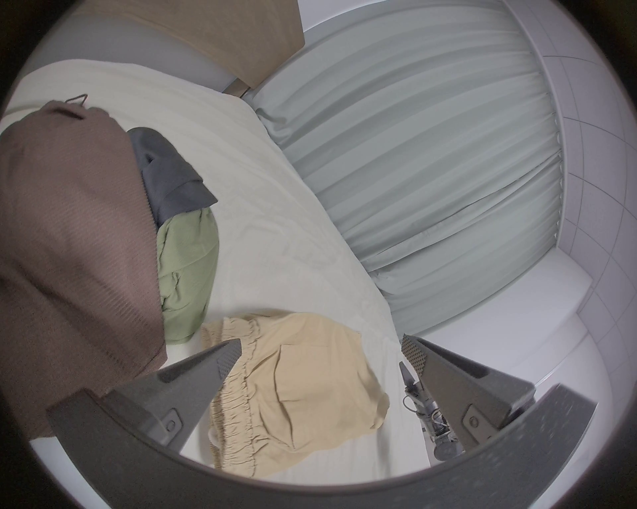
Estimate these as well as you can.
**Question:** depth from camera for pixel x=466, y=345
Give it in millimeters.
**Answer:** About 1424 mm.

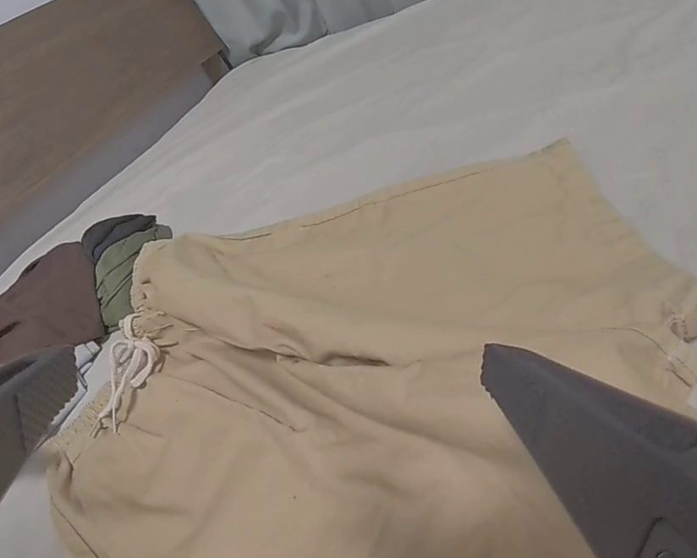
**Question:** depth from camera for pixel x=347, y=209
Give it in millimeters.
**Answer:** About 454 mm.

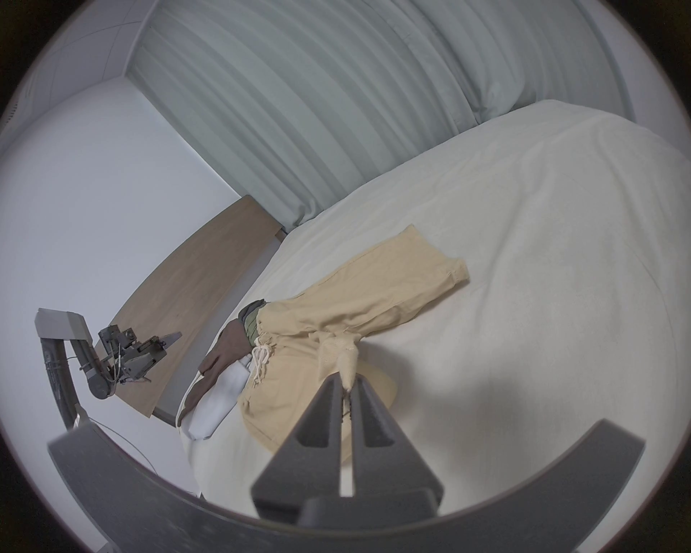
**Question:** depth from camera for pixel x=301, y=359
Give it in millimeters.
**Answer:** About 320 mm.

